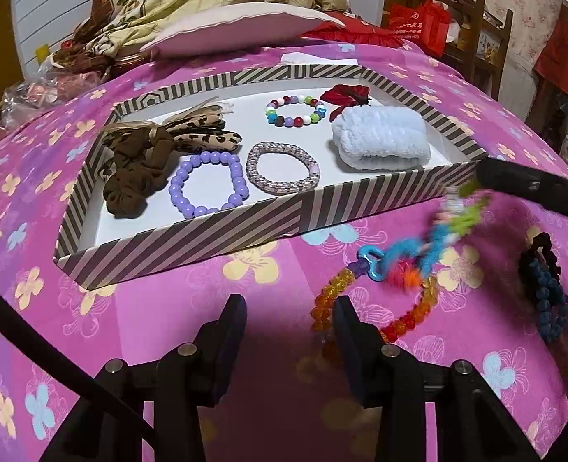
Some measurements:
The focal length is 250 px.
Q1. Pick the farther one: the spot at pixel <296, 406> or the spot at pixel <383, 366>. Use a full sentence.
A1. Depth comparison of the spot at pixel <296, 406> and the spot at pixel <383, 366>: the farther is the spot at pixel <296, 406>.

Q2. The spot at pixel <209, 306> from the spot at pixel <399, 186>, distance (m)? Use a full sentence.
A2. The distance from the spot at pixel <209, 306> to the spot at pixel <399, 186> is 0.134 m.

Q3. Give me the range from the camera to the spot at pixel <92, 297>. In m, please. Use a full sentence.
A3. In camera coordinates, the spot at pixel <92, 297> has a depth of 0.126 m.

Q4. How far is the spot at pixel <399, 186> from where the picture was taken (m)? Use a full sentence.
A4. In camera coordinates, the spot at pixel <399, 186> has a depth of 0.147 m.

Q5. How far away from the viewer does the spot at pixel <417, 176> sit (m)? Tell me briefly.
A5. The depth of the spot at pixel <417, 176> is 0.144 m.

